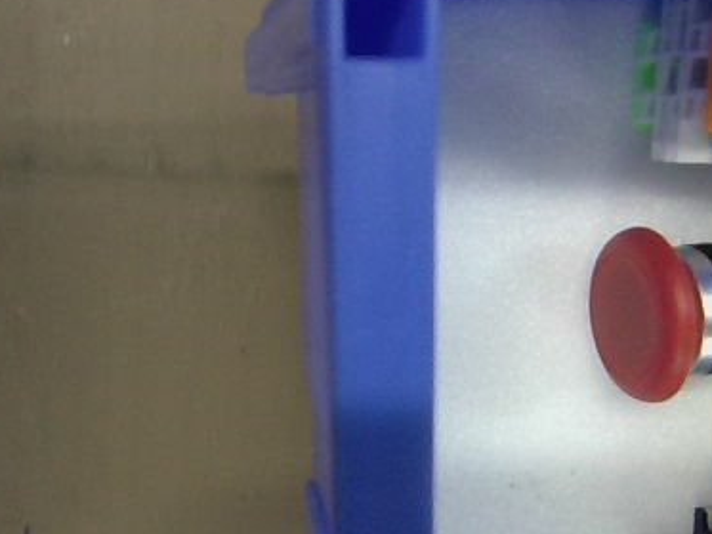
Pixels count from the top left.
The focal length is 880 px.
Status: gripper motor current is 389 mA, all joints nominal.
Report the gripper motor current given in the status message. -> The gripper motor current is 389 mA.
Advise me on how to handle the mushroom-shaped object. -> Grip it gently by its sides and avoid pressing the cap unless you mean to activate it.
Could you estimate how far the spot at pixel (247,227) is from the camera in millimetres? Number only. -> 304
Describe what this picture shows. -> A blue plastic edge runs between a brown surface on the left and a silvery surface on the right, where a red mushroom-shaped button and part of a white basket can be seen.
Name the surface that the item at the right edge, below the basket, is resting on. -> A silvery-grey surface.
